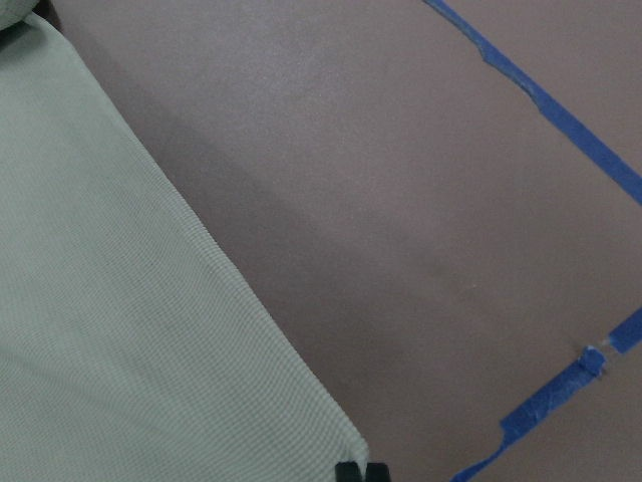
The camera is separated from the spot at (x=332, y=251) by 9.2 inches.
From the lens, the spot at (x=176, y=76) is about 10.9 inches away.
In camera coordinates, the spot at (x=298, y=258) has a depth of 9.3 inches.
